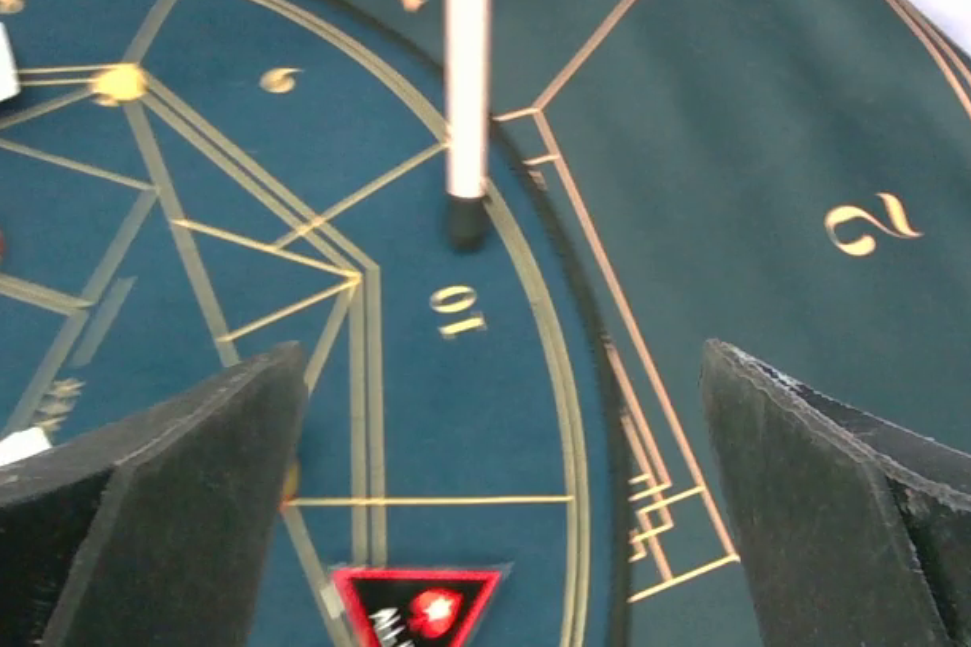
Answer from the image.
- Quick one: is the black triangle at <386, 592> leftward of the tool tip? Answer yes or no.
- yes
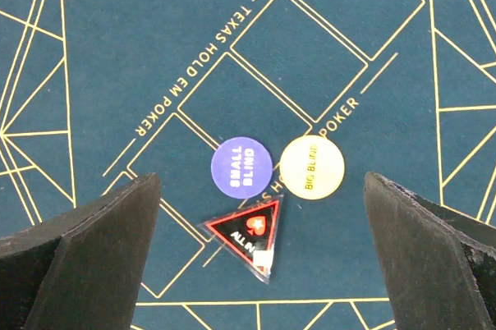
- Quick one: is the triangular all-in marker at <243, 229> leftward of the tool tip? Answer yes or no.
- yes
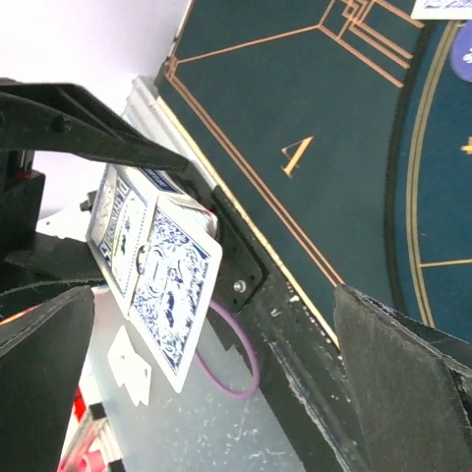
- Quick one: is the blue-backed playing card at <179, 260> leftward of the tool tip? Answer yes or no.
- yes
